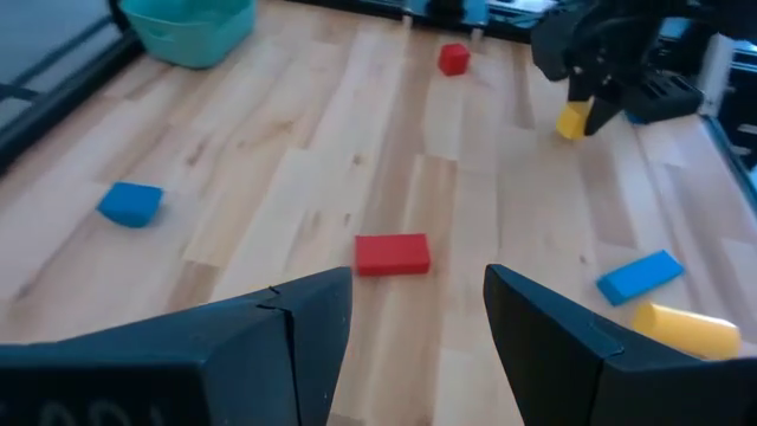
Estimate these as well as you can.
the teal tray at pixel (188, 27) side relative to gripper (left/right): Left.
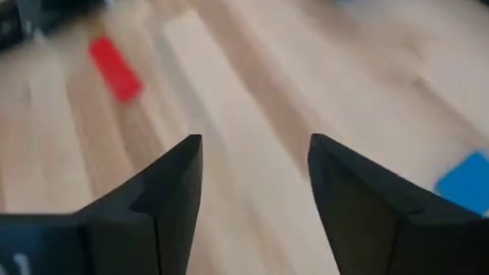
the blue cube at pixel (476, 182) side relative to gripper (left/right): Right.
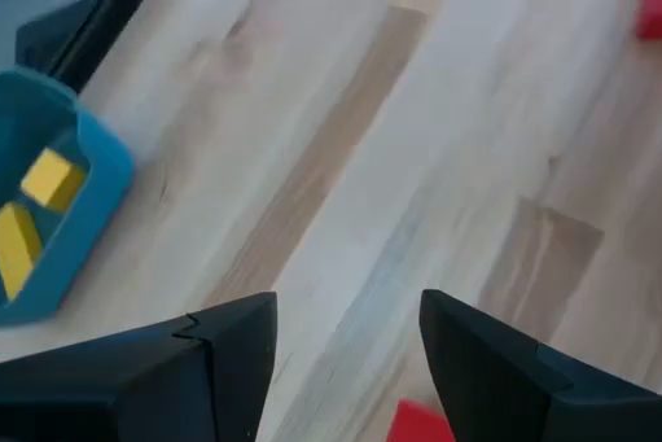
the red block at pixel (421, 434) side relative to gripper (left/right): Right.
